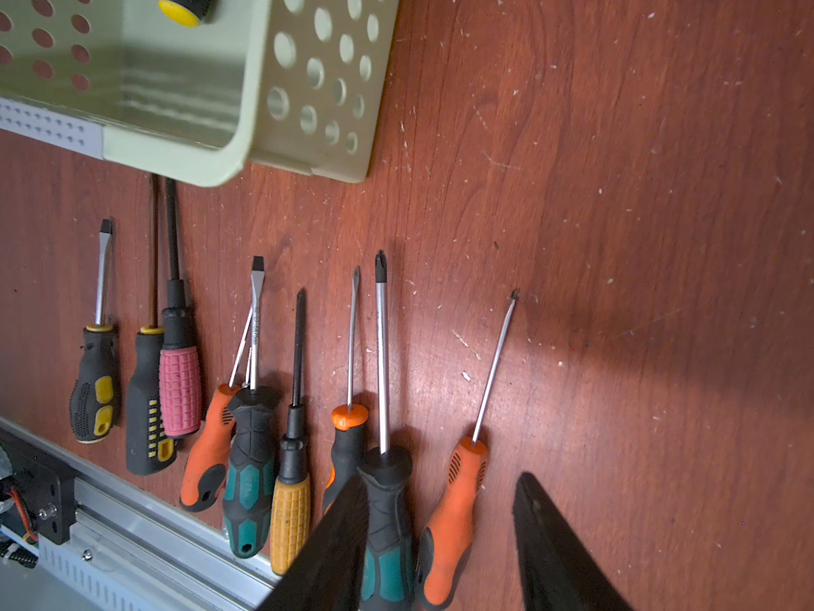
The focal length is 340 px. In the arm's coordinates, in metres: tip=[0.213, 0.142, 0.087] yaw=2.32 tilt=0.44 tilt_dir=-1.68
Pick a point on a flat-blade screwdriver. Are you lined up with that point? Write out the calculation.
Flat-blade screwdriver: at (350, 416)
Where the gripper would land: (497, 389)
Offset right in the image ≈ -0.077 m
Offset up in the image ≈ -0.020 m
Image right, in the arm's axes = (cos(yaw), sin(yaw)) = (cos(2.32), sin(2.32)) = (-0.681, 0.732)
Image up, in the arm's axes = (-sin(yaw), cos(yaw)) = (-0.732, -0.681)
Move = offset right × image right + offset up × image up = -0.077 × (-0.681, 0.732) + (-0.020) × (-0.732, -0.681) = (0.067, -0.043) m
Goal = tip + move = (0.213, 0.142) + (0.067, -0.043) = (0.280, 0.099) m
Distance to move = √(0.067² + (-0.043)²) = 0.080 m
Lined up (within 0.02 m)? 0.080 ≥ 0.02, so no
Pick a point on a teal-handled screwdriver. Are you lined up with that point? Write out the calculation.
Teal-handled screwdriver: at (248, 495)
Where the gripper would land: (497, 389)
Offset right in the image ≈ -0.147 m
Offset up in the image ≈ -0.074 m
Image right, in the arm's axes = (cos(yaw), sin(yaw)) = (cos(2.32), sin(2.32)) = (-0.681, 0.732)
Image up, in the arm's axes = (-sin(yaw), cos(yaw)) = (-0.732, -0.681)
Move = offset right × image right + offset up × image up = -0.147 × (-0.681, 0.732) + (-0.074) × (-0.732, -0.681) = (0.154, -0.057) m
Goal = tip + move = (0.213, 0.142) + (0.154, -0.057) = (0.367, 0.085) m
Distance to move = √(0.154² + (-0.057)²) = 0.164 m
Lined up (within 0.02 m)? 0.164 ≥ 0.02, so no
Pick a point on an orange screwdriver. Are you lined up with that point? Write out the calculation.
Orange screwdriver: at (204, 474)
Where the gripper would land: (497, 389)
Offset right in the image ≈ -0.186 m
Offset up in the image ≈ -0.070 m
Image right, in the arm's axes = (cos(yaw), sin(yaw)) = (cos(2.32), sin(2.32)) = (-0.681, 0.732)
Image up, in the arm's axes = (-sin(yaw), cos(yaw)) = (-0.732, -0.681)
Move = offset right × image right + offset up × image up = -0.186 × (-0.681, 0.732) + (-0.070) × (-0.732, -0.681) = (0.178, -0.088) m
Goal = tip + move = (0.213, 0.142) + (0.178, -0.088) = (0.391, 0.054) m
Distance to move = √(0.178² + (-0.088)²) = 0.199 m
Lined up (within 0.02 m)? 0.199 ≥ 0.02, so no
